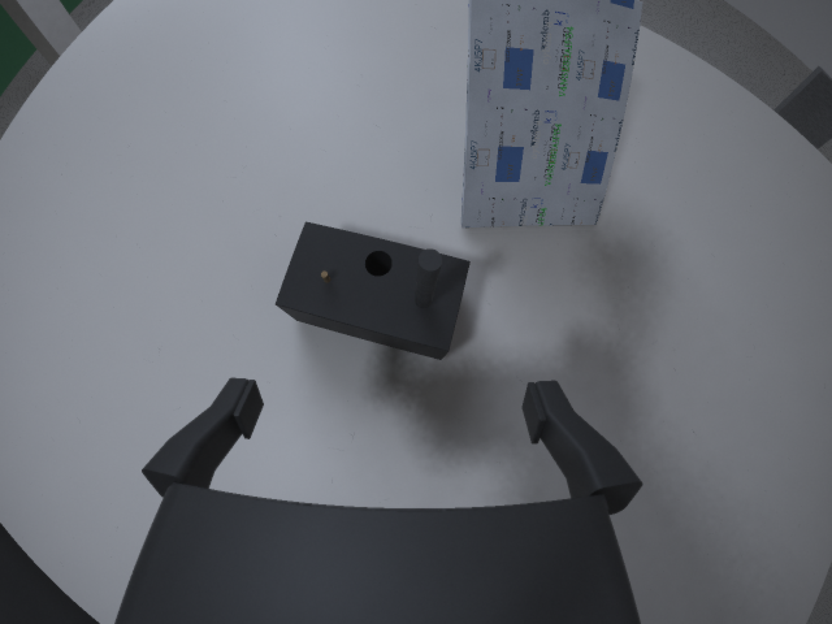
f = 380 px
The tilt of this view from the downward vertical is 13°.
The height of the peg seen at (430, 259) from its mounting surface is 0.066 metres.
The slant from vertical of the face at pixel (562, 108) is 31°.
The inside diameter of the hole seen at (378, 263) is 0.017 metres.
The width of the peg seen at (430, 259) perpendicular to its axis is 0.010 metres.
